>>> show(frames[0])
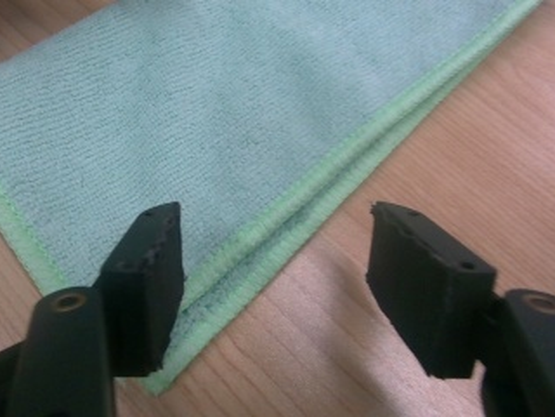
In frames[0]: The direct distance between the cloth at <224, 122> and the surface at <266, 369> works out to 8.3 cm.
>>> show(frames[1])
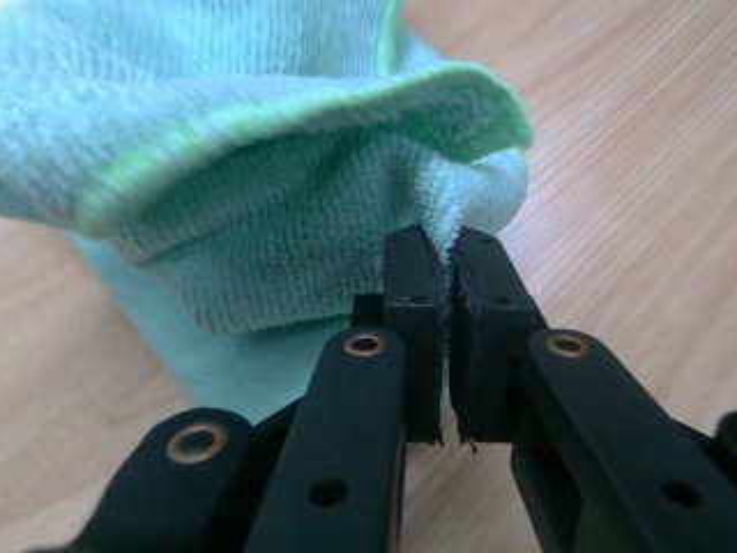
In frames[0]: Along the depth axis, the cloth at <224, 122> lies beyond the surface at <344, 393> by 2.8 cm.
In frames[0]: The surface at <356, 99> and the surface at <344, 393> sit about 9.9 cm from each other.
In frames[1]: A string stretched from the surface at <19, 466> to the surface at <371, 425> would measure 10.2 cm.
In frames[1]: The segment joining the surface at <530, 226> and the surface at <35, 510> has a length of 13.7 cm.
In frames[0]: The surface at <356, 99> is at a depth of 14.2 cm.
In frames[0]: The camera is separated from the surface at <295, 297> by 11.7 cm.
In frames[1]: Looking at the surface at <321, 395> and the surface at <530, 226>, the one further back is the surface at <530, 226>.
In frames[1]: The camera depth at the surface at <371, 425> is 6.1 cm.
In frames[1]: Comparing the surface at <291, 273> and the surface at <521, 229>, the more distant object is the surface at <521, 229>.
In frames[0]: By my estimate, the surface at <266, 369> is 10.8 cm from the camera.
